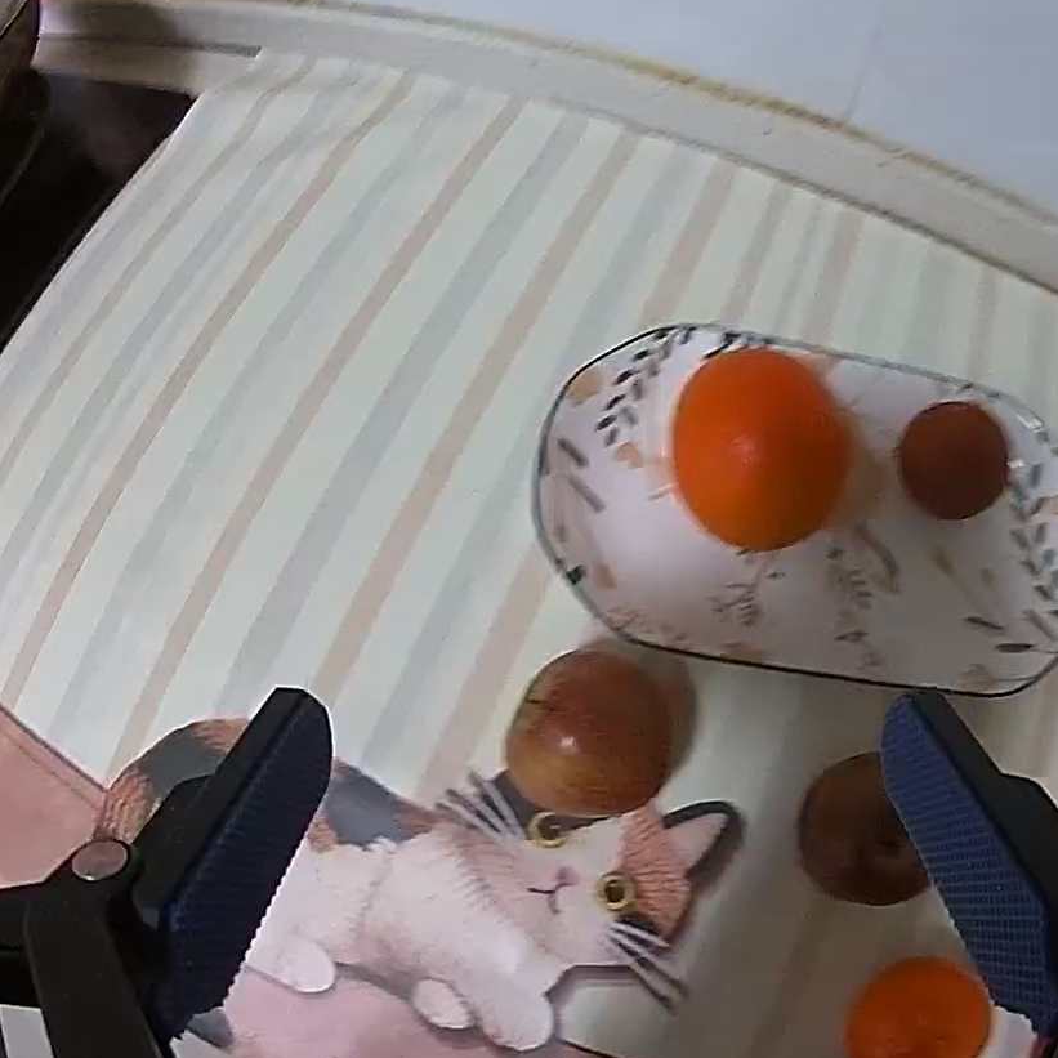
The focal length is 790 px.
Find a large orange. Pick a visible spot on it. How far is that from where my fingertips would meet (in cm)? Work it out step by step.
Where the fingertips would meet: pixel (599, 681), depth ≈ 13.1 cm
Large orange: pixel (758, 442), depth ≈ 30.3 cm
Forward = object depth - fingertip depth = 30.3 - 13.1 = 17.2 cm
Right of the fingertips ≈ 6.1 cm
Down from the fingertips ≈ -4.8 cm
Total distance = √(forward² + right² + down²) = √(17.2² + 6.1² + (-4.8)²) = 18.9 cm
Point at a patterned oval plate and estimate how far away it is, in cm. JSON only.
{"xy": [893, 593], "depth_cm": 35.2}
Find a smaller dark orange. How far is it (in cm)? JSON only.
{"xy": [922, 1018], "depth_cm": 24.1}
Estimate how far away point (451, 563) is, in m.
0.357
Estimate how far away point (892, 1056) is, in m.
0.237
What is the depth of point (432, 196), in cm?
44.3
